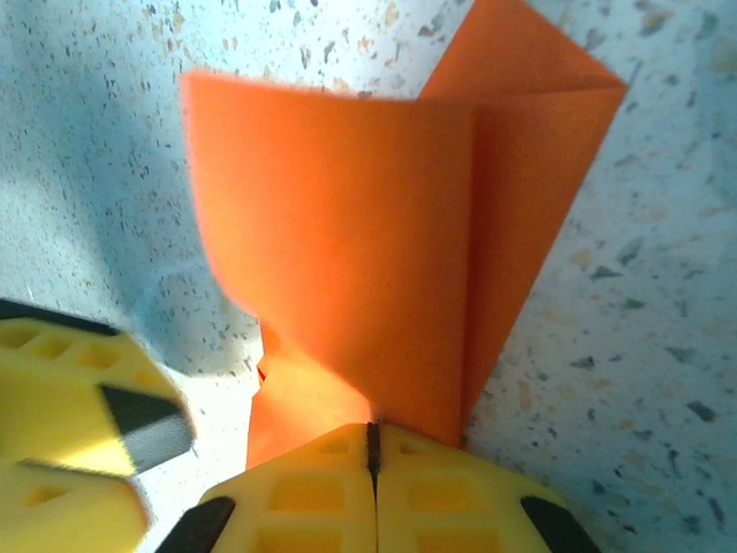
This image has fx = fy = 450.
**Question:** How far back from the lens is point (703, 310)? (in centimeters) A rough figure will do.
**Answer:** I'd estimate 5 centimeters.

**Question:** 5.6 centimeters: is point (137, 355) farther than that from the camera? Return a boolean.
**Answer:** True

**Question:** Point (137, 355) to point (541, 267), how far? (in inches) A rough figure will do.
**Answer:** Roughly 4 inches in a straight line.

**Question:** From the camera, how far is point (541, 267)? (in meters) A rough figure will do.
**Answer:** Close to 0.06 meters.

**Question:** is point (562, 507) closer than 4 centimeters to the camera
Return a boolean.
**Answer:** False

